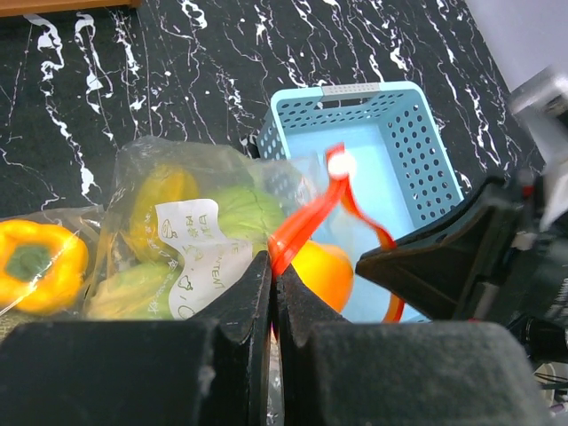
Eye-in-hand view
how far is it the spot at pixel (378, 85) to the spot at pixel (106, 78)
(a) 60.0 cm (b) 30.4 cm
b
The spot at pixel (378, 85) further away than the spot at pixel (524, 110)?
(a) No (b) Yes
b
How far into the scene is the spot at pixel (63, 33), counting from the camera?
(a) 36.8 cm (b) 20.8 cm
a
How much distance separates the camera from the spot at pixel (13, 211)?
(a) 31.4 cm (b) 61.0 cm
a
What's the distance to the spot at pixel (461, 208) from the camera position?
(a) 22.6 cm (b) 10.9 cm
a
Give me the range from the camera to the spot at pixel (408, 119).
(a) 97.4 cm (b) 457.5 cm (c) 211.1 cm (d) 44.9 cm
d
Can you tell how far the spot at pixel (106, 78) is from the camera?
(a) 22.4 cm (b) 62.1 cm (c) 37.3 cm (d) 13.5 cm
c
